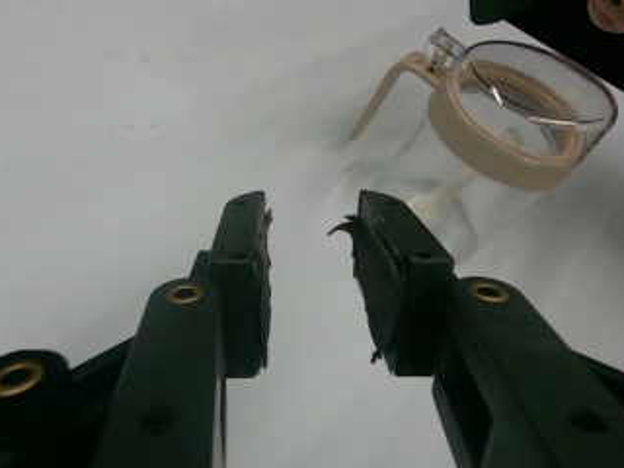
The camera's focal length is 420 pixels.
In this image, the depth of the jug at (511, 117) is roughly 206 mm.
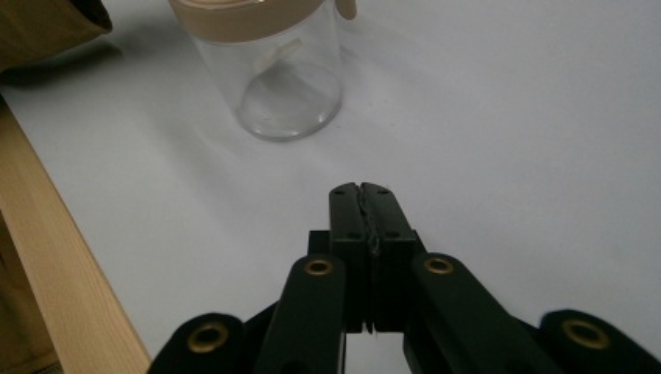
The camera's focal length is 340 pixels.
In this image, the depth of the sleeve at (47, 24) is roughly 247 mm.
